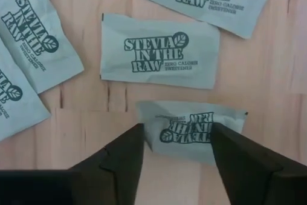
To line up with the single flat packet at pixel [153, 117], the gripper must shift left.
